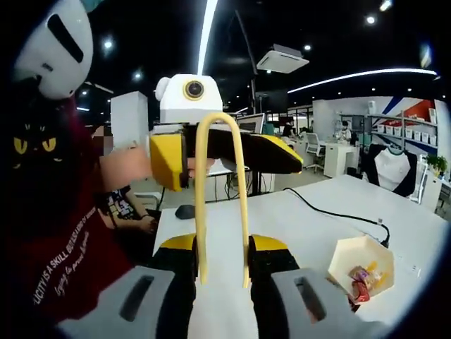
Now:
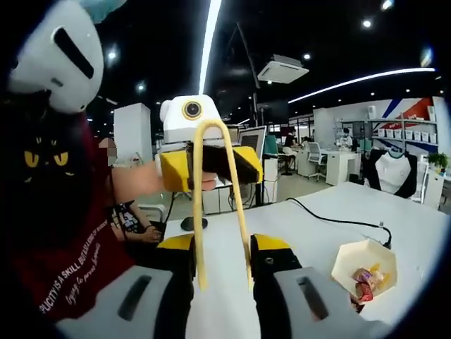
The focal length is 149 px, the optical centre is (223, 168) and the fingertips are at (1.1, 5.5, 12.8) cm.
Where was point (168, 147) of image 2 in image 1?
[161, 129]
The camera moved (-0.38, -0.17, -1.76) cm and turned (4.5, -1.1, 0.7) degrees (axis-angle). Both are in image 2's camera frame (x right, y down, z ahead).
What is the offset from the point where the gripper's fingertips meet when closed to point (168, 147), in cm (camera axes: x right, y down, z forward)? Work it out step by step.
In image 1: (161, 129)
Lens distortion: small
With the camera's turn undone = (161, 129) rotated by (-4.5, 1.1, -0.7) degrees = (165, 142)
Shift in y = 142 - 147 = -5 px, too small to triangulate
Estimated depth ≈ 17.8 cm
Right of the camera ≈ -7.0 cm
Down from the camera ≈ -2.6 cm
Offset = (right, down, depth) - fingertips = (-7.0, -2.6, 17.8) - (1.1, 5.5, 12.8) = (-8.1, -8.1, 5.0) cm
Between the fingers? no
